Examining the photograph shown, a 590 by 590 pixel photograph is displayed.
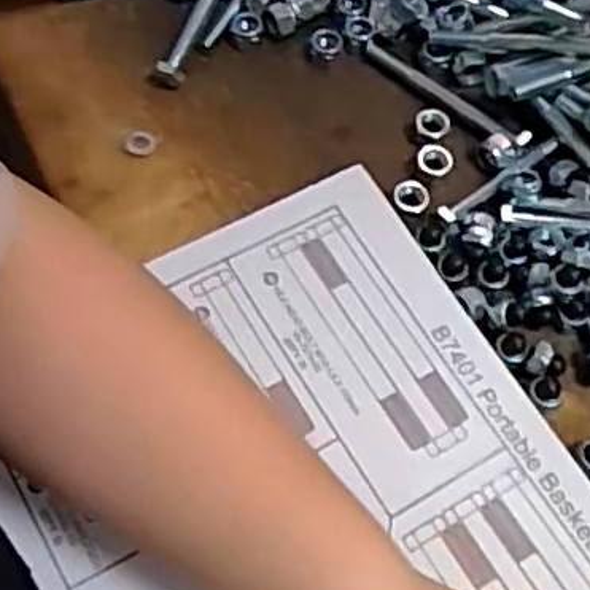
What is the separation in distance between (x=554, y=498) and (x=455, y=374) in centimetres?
6.9

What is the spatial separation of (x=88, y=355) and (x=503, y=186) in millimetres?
253

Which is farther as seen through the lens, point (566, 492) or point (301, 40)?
point (301, 40)

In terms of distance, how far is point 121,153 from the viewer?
49.5cm

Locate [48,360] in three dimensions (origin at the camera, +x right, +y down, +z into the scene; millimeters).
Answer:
(-78, 21, 306)

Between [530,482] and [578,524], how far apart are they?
0.085ft

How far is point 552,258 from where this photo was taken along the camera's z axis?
455 millimetres

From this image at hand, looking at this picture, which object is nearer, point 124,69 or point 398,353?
point 398,353

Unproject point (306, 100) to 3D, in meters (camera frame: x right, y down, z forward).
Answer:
(0.006, -0.104, 0.512)

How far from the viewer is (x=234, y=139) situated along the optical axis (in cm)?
50.1

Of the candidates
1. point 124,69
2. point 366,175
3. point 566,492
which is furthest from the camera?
point 124,69

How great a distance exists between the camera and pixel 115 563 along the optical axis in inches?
15.04

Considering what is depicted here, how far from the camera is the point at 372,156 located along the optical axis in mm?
490

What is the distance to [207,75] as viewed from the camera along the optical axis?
520 mm

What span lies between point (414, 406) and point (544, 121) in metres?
0.179

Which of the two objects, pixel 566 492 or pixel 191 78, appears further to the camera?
pixel 191 78

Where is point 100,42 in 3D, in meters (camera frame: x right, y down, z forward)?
(-0.106, -0.139, 0.531)

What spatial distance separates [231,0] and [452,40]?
12.4cm

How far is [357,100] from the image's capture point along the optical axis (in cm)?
51.4

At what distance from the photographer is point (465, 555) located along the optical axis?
1.296 feet

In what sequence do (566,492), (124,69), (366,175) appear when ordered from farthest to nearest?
(124,69), (366,175), (566,492)

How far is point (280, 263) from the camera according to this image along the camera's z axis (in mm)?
449

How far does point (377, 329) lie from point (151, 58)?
0.670ft
